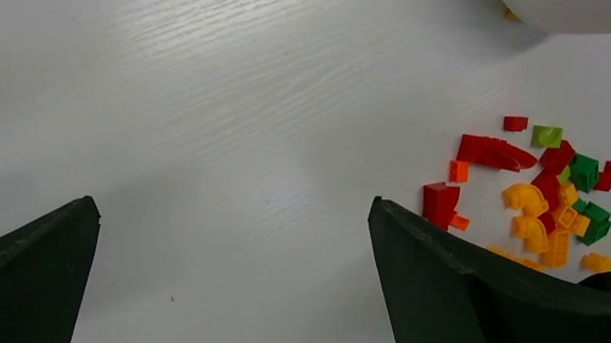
Operator: Does a forward translation of 23 centimetres carry the gripper's fingertips past the point level with the small green brick @ (x=547, y=138)?
Robot: Yes
Operator: Quick question: if the gripper goes left, does it move away from the red lego brick @ (x=555, y=159)?
Robot: Yes
Operator: Right or left — which way should the gripper go to back away from the small green brick @ (x=547, y=138)?
Robot: Left
Operator: moving the gripper 35 centimetres forward: do the fingertips end up short of the red lego brick @ (x=555, y=159)?
Robot: No
